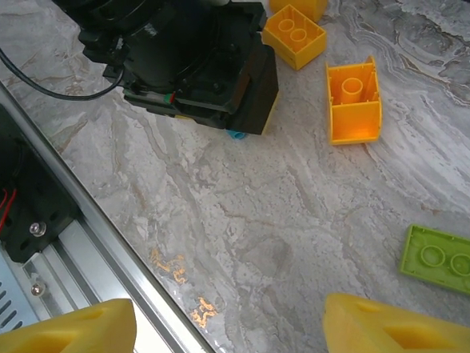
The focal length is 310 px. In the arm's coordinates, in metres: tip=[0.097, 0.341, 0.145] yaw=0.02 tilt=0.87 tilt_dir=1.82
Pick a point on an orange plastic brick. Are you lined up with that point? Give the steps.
Orange plastic brick: at (296, 39)
Spot straight below the gripper: (278, 316)
Error right in the image ≈ 0.036 m
Error up in the image ≈ 0.216 m
Image right, in the arm's axes = (cos(yaw), sin(yaw)) = (cos(0.02), sin(0.02)) = (1.000, 0.020)
Image up, in the arm's axes = (-sin(yaw), cos(yaw)) = (-0.020, 1.000)
Move = error right × image right + error up × image up = 0.036 × (1.000, 0.020) + 0.216 × (-0.020, 1.000) = (0.032, 0.217) m
Target = tip + move = (0.097, 0.341) + (0.032, 0.217) = (0.129, 0.558) m
Distance to move = √(0.032² + 0.217²) = 0.219 m
Lined up (within 0.02 m)? 0.219 ≥ 0.02, so no
